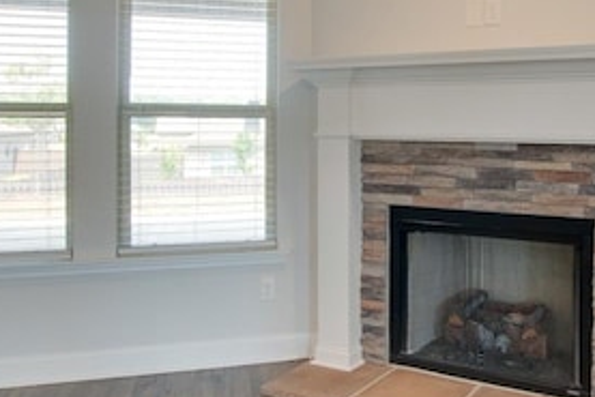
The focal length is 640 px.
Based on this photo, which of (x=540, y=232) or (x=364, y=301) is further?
(x=364, y=301)

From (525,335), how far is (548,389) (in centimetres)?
28

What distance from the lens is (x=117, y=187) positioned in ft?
10.9

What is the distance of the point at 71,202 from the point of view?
331 centimetres

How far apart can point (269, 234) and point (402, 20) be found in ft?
4.22

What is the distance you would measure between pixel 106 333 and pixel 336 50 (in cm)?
176

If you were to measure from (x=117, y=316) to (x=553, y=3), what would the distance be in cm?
253

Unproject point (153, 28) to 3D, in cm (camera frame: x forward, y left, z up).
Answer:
(324, 67, 84)

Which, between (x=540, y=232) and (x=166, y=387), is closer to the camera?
(x=540, y=232)

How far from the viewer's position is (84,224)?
3.32m

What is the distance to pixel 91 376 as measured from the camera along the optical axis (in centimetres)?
341

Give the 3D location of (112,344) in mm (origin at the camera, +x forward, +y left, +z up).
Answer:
(3415, 840, -679)

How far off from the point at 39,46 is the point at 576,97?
2.45 meters

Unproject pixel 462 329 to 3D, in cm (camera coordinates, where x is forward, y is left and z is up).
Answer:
(313, -83, -64)

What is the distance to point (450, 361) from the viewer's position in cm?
303

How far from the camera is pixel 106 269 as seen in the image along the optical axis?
11.0ft

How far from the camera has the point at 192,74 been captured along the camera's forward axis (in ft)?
10.8

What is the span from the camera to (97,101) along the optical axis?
10.6 feet

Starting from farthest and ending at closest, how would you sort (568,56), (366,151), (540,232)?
(366,151) → (540,232) → (568,56)

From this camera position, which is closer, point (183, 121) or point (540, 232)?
point (540, 232)

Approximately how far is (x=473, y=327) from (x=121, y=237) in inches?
69.3

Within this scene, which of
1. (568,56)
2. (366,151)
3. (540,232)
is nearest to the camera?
(568,56)

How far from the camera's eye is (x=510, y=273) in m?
3.01
